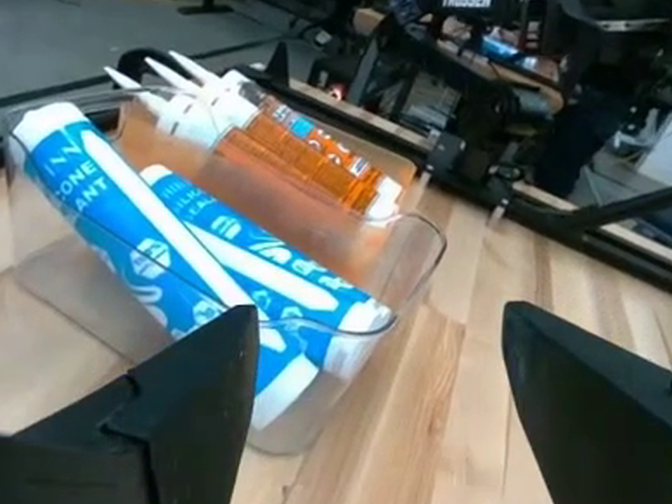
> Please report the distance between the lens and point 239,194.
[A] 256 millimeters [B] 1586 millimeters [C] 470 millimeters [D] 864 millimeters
C
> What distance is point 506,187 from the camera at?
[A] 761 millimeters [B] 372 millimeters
A
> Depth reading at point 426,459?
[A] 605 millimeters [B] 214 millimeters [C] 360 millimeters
C
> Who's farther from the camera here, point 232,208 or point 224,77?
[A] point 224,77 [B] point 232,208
A
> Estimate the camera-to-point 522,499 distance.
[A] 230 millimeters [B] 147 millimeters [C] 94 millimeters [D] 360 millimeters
D
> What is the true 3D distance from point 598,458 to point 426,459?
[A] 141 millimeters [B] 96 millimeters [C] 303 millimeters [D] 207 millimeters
C
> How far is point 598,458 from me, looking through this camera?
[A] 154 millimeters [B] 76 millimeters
B
